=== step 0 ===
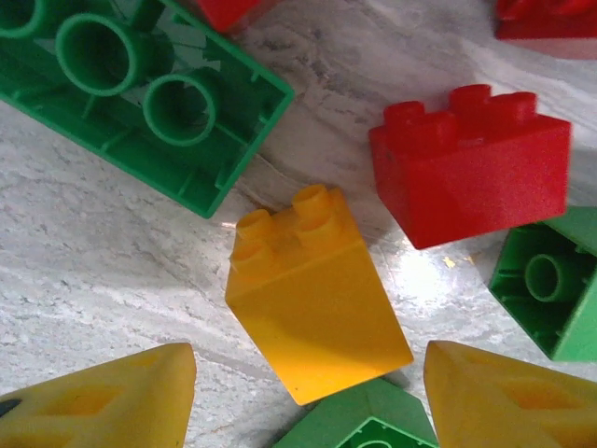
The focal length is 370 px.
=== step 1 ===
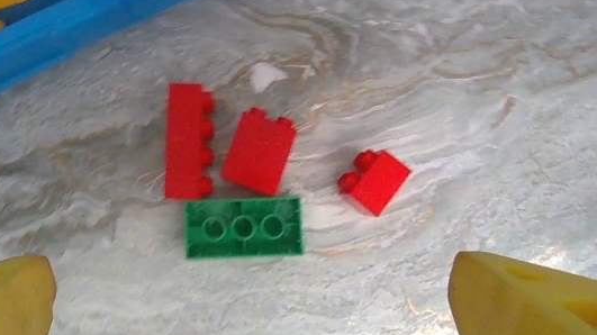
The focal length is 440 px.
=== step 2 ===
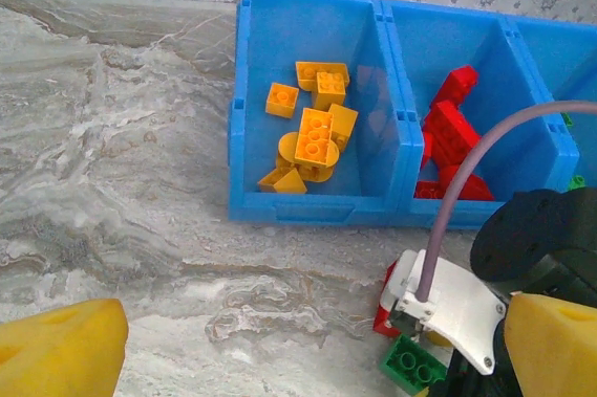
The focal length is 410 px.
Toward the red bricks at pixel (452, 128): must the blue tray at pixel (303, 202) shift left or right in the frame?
Right.
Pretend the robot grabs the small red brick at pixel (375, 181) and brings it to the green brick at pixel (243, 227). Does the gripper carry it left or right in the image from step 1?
Left.
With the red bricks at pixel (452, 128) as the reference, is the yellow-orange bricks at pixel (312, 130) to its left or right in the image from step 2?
Left.
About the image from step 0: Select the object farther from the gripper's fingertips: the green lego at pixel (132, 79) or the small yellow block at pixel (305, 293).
The green lego.
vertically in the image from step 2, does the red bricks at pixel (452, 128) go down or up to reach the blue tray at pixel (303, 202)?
Down.
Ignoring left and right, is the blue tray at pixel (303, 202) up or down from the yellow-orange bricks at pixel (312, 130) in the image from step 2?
Down.
